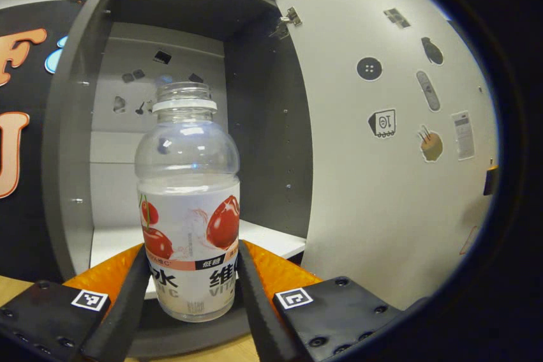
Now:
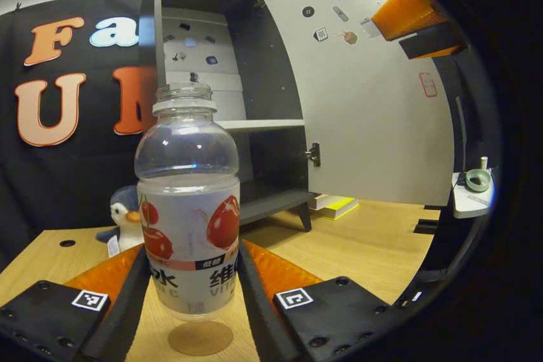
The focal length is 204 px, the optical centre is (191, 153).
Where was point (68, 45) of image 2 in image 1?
[20, 68]
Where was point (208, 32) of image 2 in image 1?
[195, 68]
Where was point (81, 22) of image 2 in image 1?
[43, 36]
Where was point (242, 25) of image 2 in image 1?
[244, 62]
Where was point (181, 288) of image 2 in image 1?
moved
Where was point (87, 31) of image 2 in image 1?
[46, 50]
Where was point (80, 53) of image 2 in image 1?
[30, 82]
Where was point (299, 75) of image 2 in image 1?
[320, 171]
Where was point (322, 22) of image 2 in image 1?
[385, 92]
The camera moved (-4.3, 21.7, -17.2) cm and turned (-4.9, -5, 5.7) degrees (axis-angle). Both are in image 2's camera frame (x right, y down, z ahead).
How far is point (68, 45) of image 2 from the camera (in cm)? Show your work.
Same point in image 1: (20, 68)
Lens distortion: too large to triangulate
Depth by eye ≈ 65.6 cm
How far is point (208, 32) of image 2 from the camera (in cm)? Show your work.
Same point in image 1: (195, 68)
Lens distortion: too large to triangulate
Depth by eye ≈ 68.8 cm
